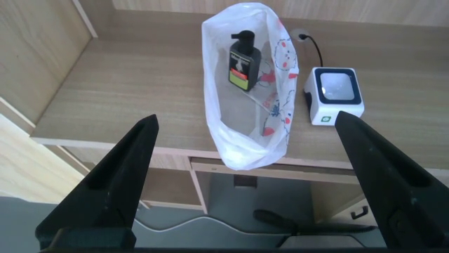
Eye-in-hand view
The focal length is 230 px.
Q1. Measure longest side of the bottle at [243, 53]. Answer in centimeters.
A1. Maybe 12.7 cm.

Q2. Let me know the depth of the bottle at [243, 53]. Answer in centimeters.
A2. The bottle at [243, 53] sits about 44.8 cm away.

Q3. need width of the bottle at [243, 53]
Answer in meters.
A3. It measures about 0.062 m.

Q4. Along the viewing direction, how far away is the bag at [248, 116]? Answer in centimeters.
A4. The depth is 48.5 cm.

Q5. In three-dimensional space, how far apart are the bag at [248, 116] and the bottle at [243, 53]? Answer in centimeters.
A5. 12.5 cm or so.

